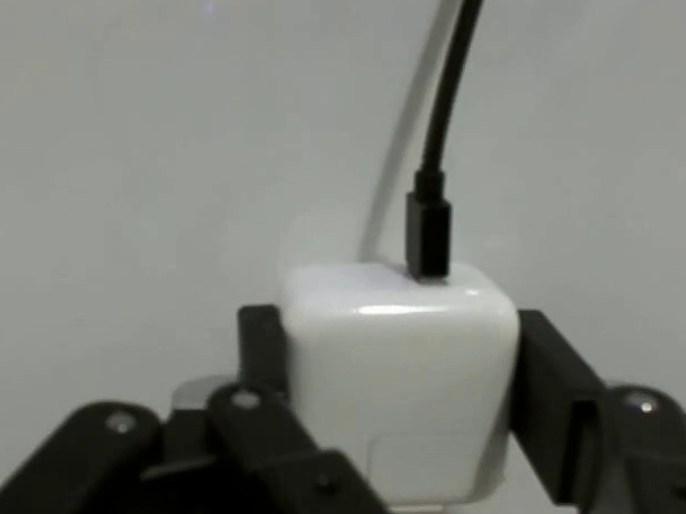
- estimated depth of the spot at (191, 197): 0.182 metres.
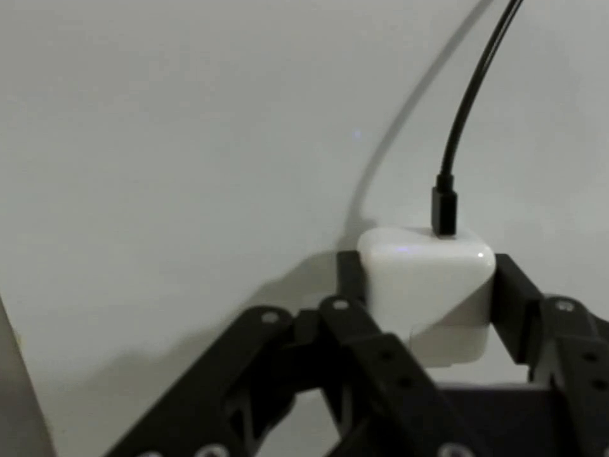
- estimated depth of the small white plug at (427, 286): 0.147 metres.
